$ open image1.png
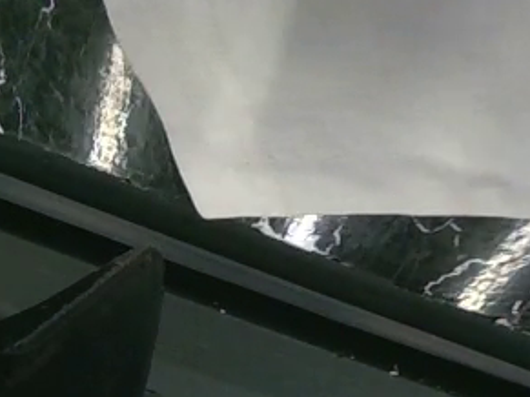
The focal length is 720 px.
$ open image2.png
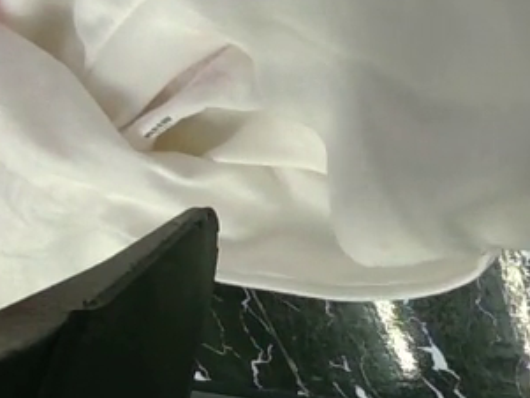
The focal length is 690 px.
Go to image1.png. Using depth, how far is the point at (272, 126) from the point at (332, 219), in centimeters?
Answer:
about 3.4 cm
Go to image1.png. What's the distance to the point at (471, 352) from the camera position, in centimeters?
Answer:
about 22.7 cm
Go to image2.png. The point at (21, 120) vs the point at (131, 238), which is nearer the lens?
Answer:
the point at (21, 120)
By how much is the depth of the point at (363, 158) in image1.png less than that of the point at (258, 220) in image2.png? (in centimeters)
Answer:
4.7 cm
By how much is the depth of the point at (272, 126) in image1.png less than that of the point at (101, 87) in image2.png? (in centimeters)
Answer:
4.3 cm
